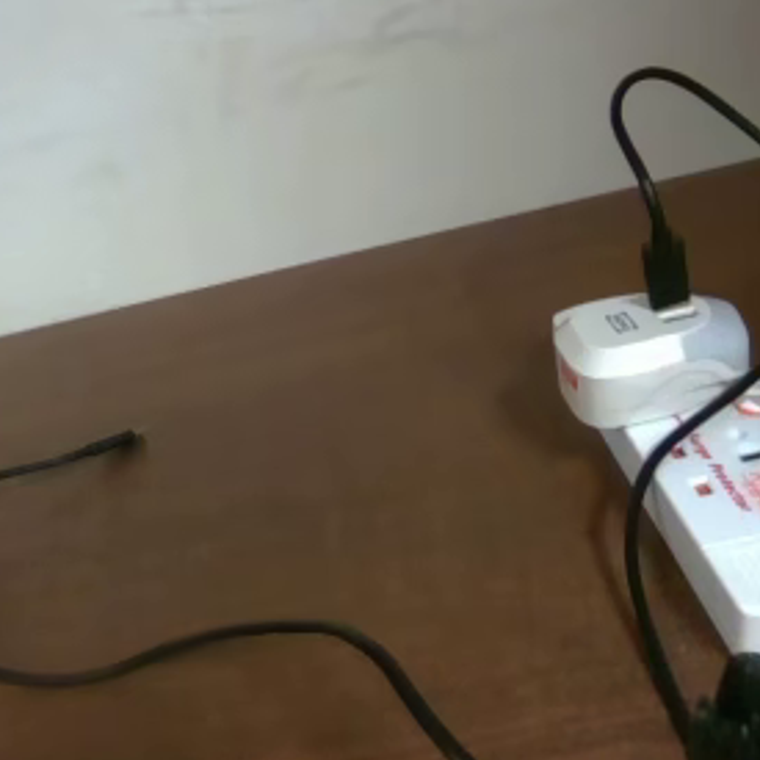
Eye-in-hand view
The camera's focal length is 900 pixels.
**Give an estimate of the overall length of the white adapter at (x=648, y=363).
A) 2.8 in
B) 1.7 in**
A

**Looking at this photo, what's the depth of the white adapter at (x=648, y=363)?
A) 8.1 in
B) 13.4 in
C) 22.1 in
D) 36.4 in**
B

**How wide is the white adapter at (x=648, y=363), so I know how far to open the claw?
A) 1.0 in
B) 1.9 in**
B

